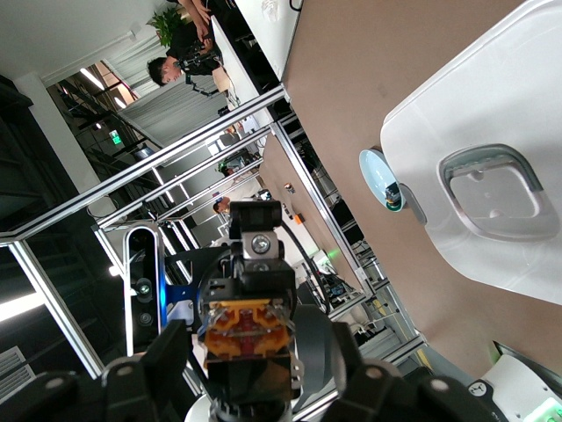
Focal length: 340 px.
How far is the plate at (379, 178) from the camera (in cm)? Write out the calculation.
Real size ≈ 17.7 cm
Edge pixels: (365, 150), (397, 211)
Apparent size = √((397 − 365)² + (211 − 150)²) = 69 px
Depth = focal length × real size ÷ apparent size = 340 × 17.7 ÷ 69 = 87.2 cm
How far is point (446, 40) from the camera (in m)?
0.474
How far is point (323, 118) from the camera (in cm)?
110.8
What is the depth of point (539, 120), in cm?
22.7
